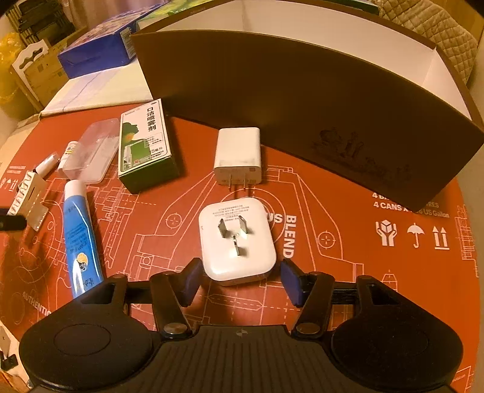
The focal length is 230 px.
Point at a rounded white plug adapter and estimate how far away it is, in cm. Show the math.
Pixel: (237, 240)
Edges: (201, 248), (271, 235)
Apparent span = sqrt((271 - 201)^2 + (248 - 235)^2) = 71 px
True span: about 4.3 cm
Distance = focal length * true span / apparent span = 230 * 4.3 / 71 = 13.9 cm
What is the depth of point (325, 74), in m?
0.127
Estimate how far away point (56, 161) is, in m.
0.244
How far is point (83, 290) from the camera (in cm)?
16.0
